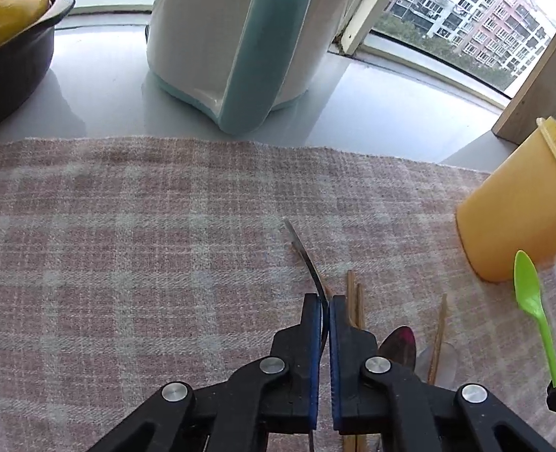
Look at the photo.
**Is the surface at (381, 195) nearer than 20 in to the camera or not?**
yes

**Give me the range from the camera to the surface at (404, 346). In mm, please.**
182 mm

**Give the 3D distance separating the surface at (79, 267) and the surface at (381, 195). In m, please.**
0.242 m

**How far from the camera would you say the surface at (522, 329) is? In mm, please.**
238 mm

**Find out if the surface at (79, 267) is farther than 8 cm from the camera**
yes

